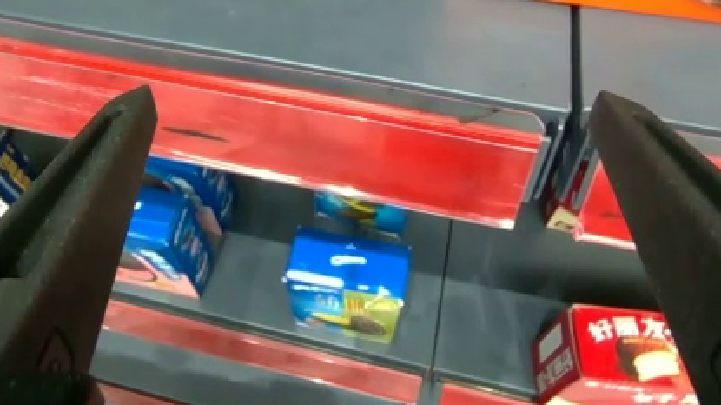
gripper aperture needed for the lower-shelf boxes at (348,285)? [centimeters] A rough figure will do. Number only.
11
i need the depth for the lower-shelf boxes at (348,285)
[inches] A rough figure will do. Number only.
19
